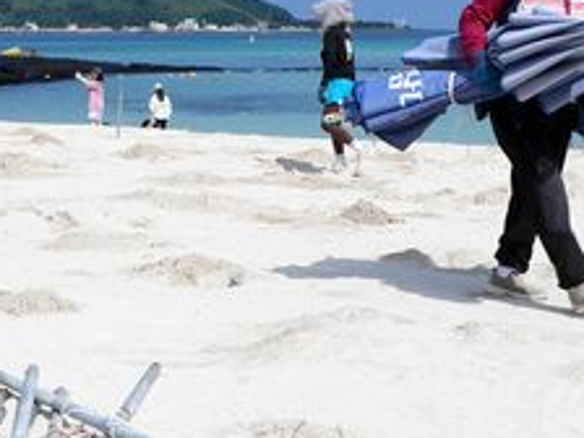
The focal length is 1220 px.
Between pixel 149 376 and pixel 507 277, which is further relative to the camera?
pixel 507 277

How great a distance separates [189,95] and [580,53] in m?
41.9

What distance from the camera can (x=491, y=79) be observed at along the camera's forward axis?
21.1 feet

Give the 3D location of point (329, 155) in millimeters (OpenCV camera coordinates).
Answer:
(449, -779, 15111)

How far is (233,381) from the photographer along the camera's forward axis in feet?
16.6

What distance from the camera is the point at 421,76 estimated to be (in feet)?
22.4

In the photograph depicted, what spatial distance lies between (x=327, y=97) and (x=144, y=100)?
31.0 meters

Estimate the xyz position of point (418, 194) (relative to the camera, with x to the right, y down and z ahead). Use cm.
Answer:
(116, -24, 1176)

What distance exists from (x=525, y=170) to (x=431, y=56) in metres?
0.81

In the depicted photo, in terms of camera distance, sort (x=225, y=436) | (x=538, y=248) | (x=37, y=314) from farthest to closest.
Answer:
(x=538, y=248) > (x=37, y=314) > (x=225, y=436)

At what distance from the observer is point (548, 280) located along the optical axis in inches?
293

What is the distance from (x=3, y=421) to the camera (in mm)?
4491

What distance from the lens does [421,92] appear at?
685cm

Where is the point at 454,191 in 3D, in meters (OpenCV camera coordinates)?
(1.51, -0.27, 11.93)

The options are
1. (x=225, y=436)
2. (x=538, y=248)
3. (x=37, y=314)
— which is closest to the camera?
(x=225, y=436)

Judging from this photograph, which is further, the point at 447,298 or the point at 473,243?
the point at 473,243

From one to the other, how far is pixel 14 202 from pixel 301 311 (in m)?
4.76

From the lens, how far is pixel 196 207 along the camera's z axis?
10.5 meters

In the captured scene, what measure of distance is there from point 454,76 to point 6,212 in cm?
412

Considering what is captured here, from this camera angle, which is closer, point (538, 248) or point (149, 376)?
point (149, 376)

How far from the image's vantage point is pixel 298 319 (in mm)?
6194

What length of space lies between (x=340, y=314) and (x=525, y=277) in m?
1.36

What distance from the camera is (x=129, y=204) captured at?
10.5 meters
